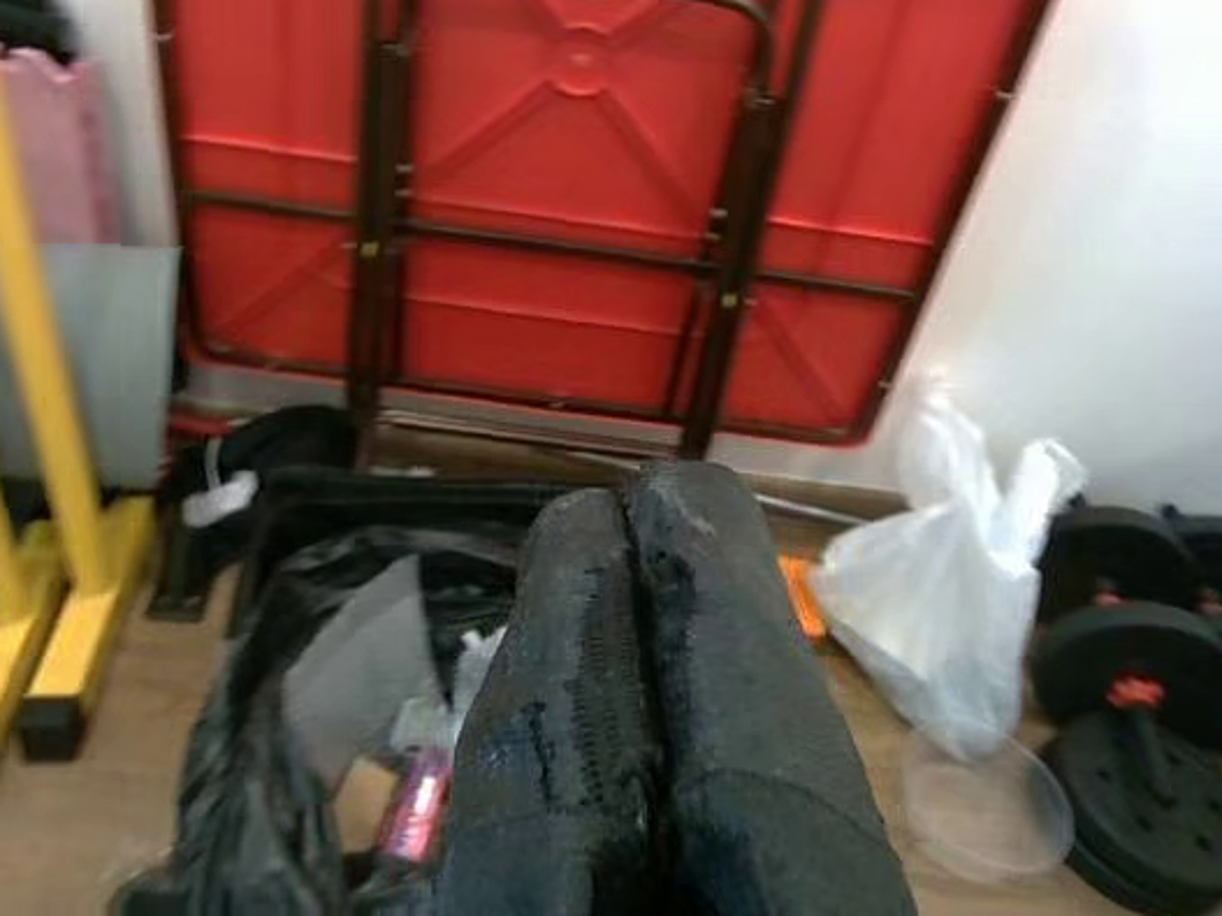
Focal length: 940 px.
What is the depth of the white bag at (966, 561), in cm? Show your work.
Physical span ≈ 34.9 cm
Endpoints: (887, 697), (1036, 441)
Span in pixels = √((1036 - 887)² + (697 - 441)²) = 296 px
Distance = focal length × physical span / span in pixels = 940 × 34.9 / 296 = 110.8 cm
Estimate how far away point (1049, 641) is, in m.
1.069
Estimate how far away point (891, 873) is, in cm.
6.7
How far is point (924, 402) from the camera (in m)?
1.186
